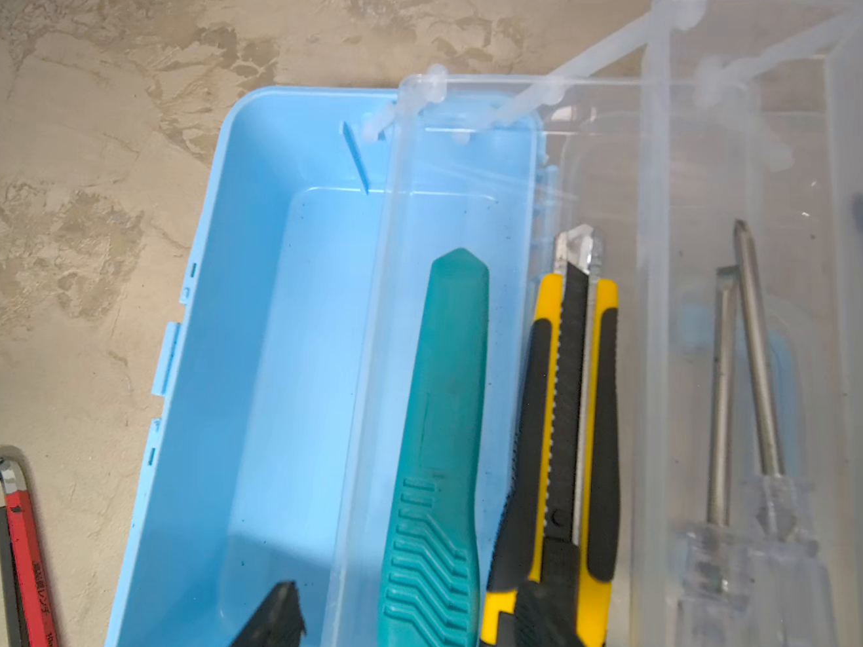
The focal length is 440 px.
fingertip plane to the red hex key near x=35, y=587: 11.3 cm
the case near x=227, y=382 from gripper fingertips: 17.5 cm
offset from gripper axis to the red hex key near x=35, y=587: 21.1 cm left and 13.5 cm down
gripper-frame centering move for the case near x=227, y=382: 9.3 cm left and 2.8 cm down
